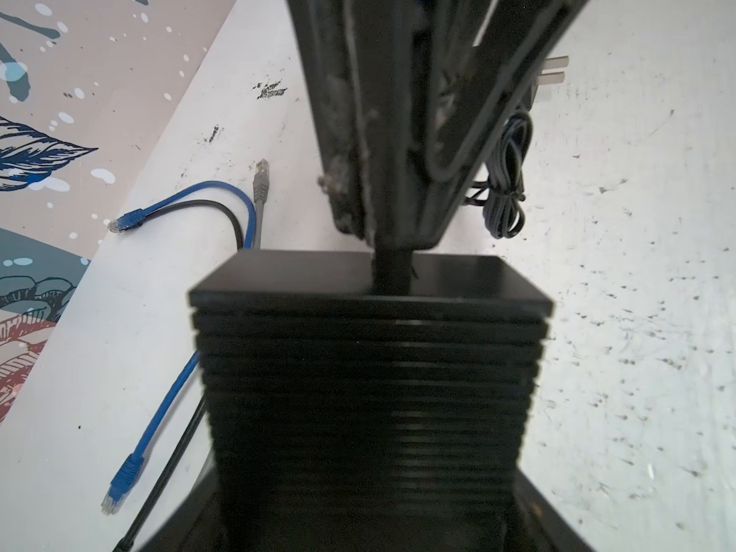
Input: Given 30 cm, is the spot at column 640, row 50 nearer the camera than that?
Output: yep
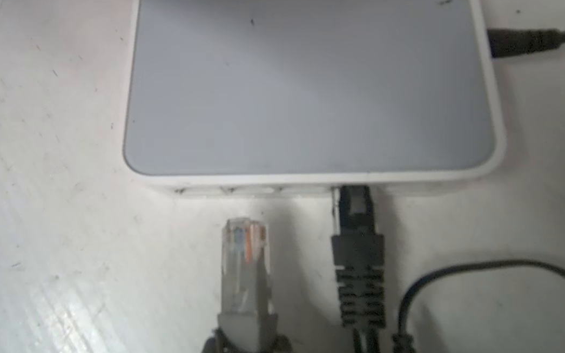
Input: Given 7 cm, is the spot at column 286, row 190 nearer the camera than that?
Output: nope
